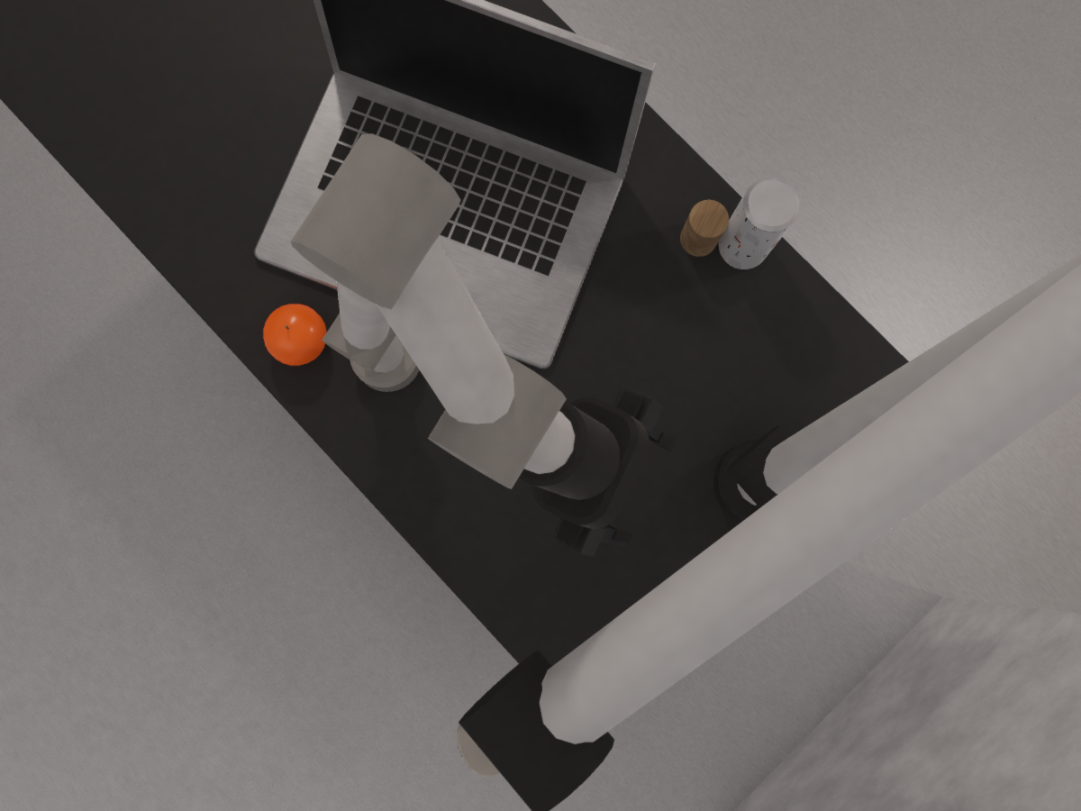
Distance from camera to the laptop at pixel <490, 136>: does it exceed 70 cm? (yes/no) -> yes
Distance from camera to the can at pixel <758, 223>: does it exceed 60 cm? (yes/no) -> yes
Distance from camera to the point at <331, 12>: does it exceed 40 cm? (yes/no) -> yes
Distance from camera to the point at <165, 389>: does it exceed 400 cm? (yes/no) -> no
Distance from camera to the cylinder at pixel <704, 228>: does it exceed 200 cm? (yes/no) -> no
